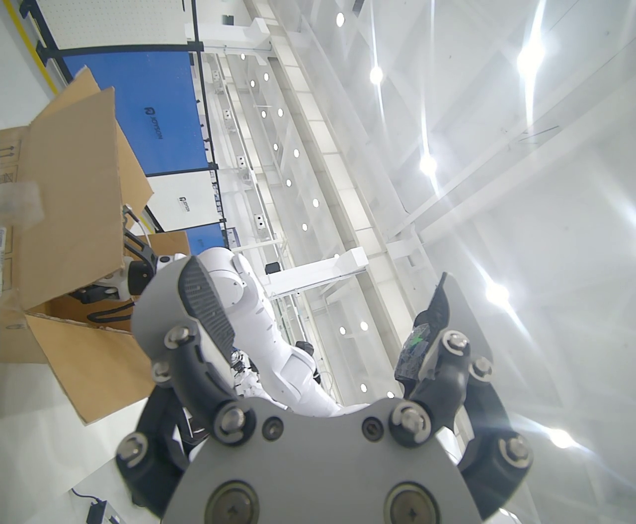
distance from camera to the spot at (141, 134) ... 2.3 meters
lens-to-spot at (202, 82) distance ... 2.1 meters
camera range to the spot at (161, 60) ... 1.8 meters
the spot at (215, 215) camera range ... 4.0 meters
